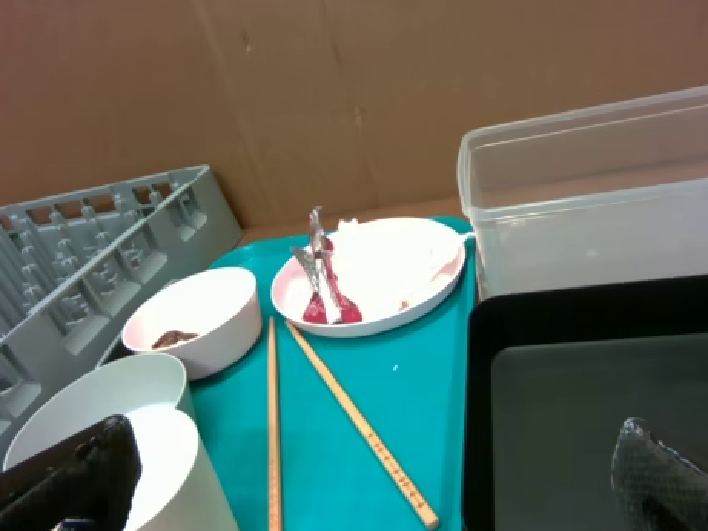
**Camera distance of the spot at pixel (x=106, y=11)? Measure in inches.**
23.2 in

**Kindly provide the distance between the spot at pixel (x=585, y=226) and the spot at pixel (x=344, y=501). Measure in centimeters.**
23.0 cm

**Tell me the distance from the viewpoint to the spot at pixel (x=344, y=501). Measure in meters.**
0.285 m

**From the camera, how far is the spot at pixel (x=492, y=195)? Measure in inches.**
19.7 in

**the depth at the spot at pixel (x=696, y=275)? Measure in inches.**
11.9 in

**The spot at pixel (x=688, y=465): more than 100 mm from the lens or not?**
no

